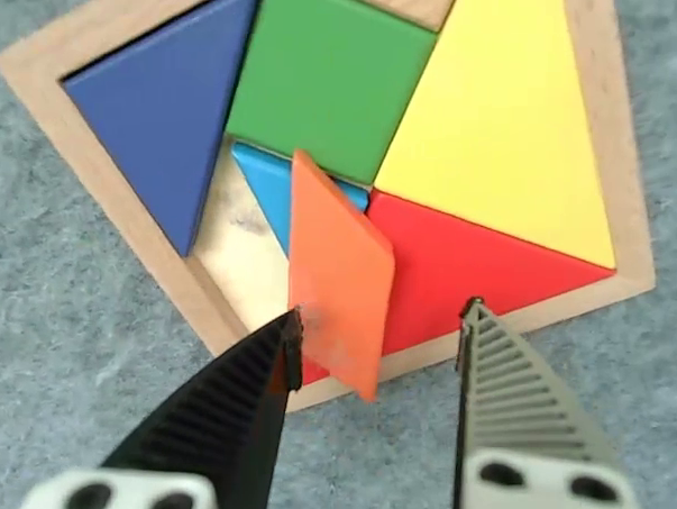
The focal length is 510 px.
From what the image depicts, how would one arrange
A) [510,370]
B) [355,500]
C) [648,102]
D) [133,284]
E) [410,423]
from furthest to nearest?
[355,500]
[410,423]
[133,284]
[648,102]
[510,370]

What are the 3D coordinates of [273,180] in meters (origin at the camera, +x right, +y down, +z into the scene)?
(-0.015, -0.018, 0.120)

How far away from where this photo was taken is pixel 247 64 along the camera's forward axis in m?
0.107

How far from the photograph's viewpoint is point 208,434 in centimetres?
8.9

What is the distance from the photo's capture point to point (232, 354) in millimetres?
108

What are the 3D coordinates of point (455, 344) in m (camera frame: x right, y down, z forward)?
(0.033, 0.026, 0.146)

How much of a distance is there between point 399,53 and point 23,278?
0.118m

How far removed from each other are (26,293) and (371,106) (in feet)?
0.365

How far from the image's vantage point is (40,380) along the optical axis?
0.531ft

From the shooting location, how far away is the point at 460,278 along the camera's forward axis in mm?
134

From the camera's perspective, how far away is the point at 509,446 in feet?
0.269

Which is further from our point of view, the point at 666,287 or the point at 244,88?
the point at 666,287

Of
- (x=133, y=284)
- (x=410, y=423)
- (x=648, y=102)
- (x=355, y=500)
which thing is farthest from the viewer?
(x=355, y=500)

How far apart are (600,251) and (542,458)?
0.234 feet

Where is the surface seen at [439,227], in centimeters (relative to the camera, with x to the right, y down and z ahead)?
(2.5, -0.7, 12.6)

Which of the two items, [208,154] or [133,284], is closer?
[208,154]

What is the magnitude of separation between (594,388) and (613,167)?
0.083 m

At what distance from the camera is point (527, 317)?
0.468ft

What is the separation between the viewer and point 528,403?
91 millimetres

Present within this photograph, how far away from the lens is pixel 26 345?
15.4cm

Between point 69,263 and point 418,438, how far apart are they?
4.98 inches

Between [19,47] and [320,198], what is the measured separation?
70mm
